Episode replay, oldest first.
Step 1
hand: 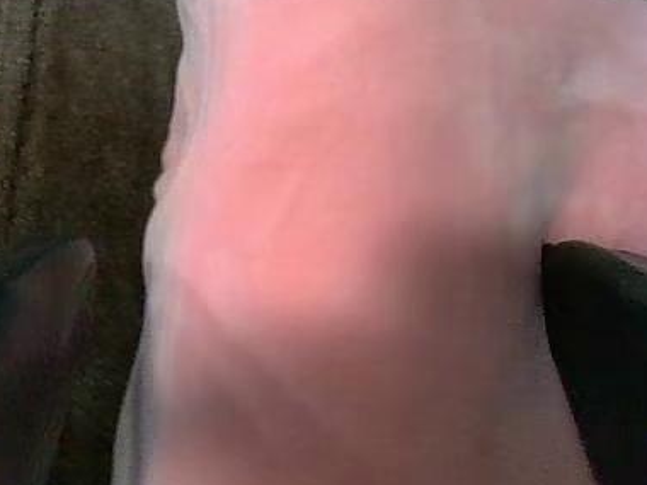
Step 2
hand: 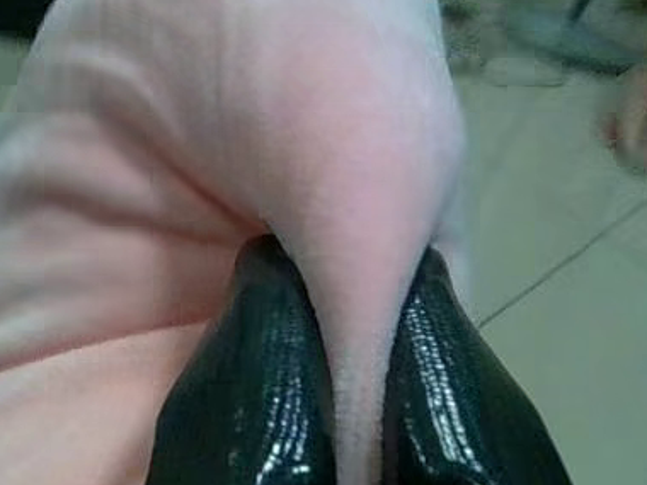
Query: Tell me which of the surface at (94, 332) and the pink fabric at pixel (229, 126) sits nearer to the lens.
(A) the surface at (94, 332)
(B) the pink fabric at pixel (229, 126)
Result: (B)
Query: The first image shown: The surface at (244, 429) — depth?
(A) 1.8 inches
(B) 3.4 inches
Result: (B)
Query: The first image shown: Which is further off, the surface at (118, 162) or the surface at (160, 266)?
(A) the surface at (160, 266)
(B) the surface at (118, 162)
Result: (B)
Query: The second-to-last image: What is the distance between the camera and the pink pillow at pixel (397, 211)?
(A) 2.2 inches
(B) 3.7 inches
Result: (B)
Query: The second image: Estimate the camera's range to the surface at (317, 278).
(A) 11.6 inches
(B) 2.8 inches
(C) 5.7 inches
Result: (B)
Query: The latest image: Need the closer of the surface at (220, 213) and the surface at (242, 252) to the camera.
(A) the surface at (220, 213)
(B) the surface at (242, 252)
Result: (B)
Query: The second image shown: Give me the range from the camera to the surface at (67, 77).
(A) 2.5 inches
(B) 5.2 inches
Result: (B)
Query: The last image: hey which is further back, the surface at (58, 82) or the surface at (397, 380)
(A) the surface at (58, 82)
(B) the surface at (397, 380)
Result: (A)
